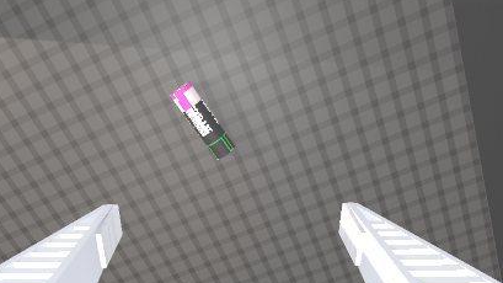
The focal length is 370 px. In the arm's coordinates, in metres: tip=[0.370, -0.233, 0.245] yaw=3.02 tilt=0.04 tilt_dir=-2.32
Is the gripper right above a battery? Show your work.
Battery: at (202, 119)
Spot straight below the gripper: (224, 112)
Gap right in the image ≈ -0.019 m
Gap up in the image ≈ -0.002 m
Image right, in the arm's axes = (cos(yaw), sin(yaw)) = (cos(3.02), sin(3.02)) = (-0.993, 0.121)
Image up, in the arm's axes = (-sin(yaw), cos(yaw)) = (-0.121, -0.993)
Move = gap right * image right + gap up * image up = -0.019 * (-0.993, 0.121) + (-0.002) * (-0.121, -0.993) = (0.019, 0.000) m
Goal = tip + move = (0.370, -0.233) + (0.019, 0.000) = (0.389, -0.233) m
Length of the move = sqrt(0.019^2 + 0.000^2) = 0.019 m
Lined up (within 0.02 m)? 0.019 < 0.02, so yes
